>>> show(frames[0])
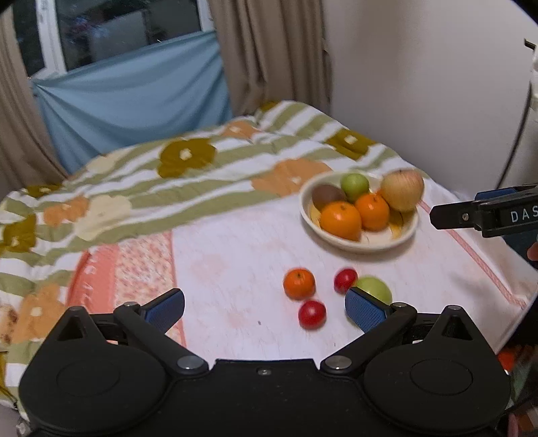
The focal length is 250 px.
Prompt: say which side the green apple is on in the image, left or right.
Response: right

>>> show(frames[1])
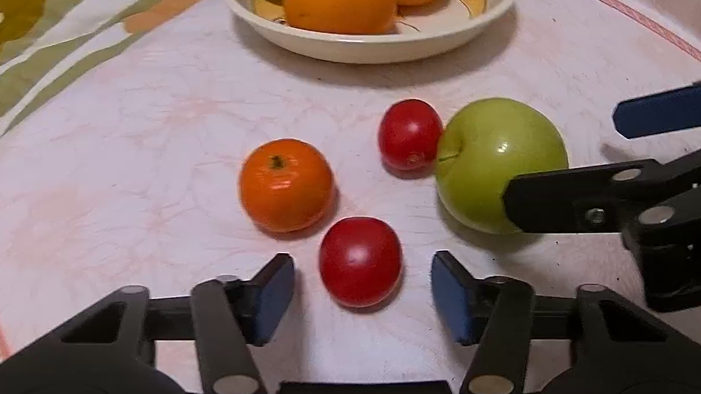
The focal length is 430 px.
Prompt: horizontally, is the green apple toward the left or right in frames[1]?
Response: right

